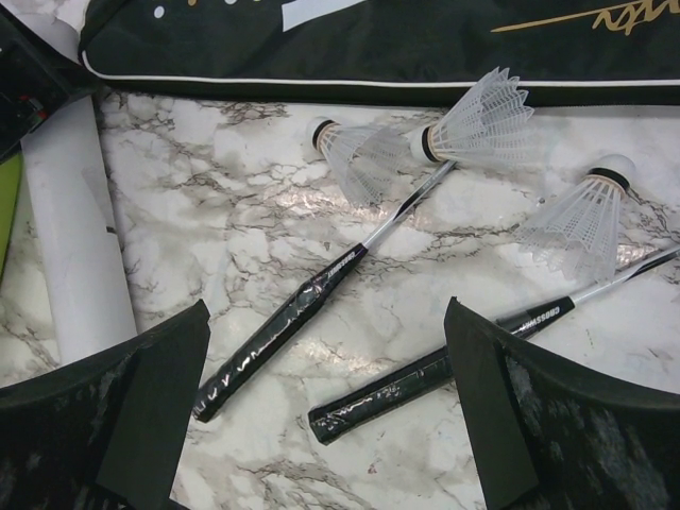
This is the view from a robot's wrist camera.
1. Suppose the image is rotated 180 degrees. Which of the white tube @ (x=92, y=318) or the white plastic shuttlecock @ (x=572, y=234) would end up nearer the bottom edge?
the white plastic shuttlecock
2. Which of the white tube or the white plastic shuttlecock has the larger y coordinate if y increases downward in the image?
the white tube
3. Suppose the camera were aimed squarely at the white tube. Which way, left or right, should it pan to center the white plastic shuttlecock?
right
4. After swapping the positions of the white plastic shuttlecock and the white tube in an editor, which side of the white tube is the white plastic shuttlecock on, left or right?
left
